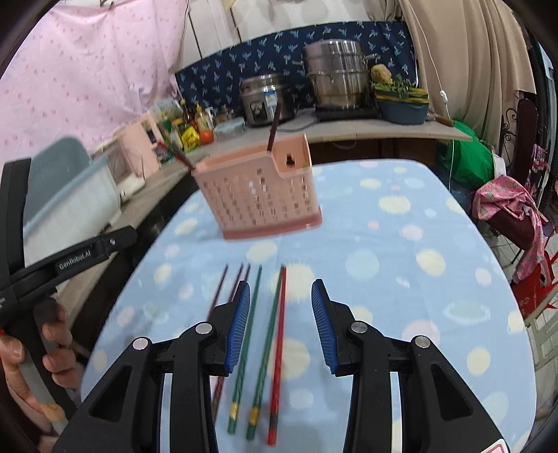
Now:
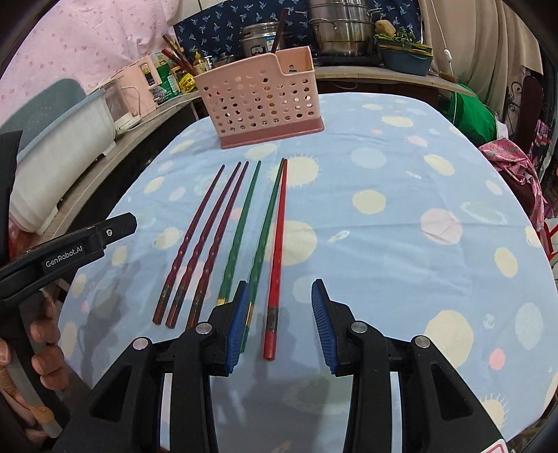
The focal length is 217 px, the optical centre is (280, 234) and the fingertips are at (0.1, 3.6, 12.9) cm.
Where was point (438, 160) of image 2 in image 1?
[430, 257]
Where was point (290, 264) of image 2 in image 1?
[288, 378]
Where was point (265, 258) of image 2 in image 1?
[267, 374]
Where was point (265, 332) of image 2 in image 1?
[269, 429]
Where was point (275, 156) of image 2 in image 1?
[275, 261]
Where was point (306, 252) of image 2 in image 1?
[301, 369]
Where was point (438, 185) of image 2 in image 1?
[425, 291]
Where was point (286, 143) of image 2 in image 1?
[286, 244]
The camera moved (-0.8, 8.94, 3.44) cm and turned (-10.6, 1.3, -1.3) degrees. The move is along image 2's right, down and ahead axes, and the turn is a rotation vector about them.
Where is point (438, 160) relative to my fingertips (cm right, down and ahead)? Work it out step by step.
Same point in image 1: (430, 257)
Lens distortion: too large to triangulate
Estimated depth ≈ 22.2 cm
Right of the camera ≈ 21.2 cm
Down from the camera ≈ -9.9 cm
Offset = (right, down, depth) − fingertips = (21.2, -9.9, 22.2) − (0.1, 3.6, 12.9) = (21.1, -13.5, 9.3) cm
Would closing now pinch that exact spot? no
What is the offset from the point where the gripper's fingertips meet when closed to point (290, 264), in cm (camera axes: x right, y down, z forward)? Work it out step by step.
Same point in image 1: (288, 378)
Lens distortion: too large to triangulate
Estimated depth ≈ 17.9 cm
Right of the camera = (x − centre x) × depth / focal length = (290 − 280) × 17.9 / 217 = 0.8 cm
Down from the camera = (y − centre y) × depth / focal length = (264 − 234) × 17.9 / 217 = 2.5 cm
Offset = (right, down, depth) − fingertips = (0.8, 2.5, 17.9) − (0.1, 3.6, 12.9) = (0.7, -1.1, 5.0) cm
Would closing now pinch that exact spot? no
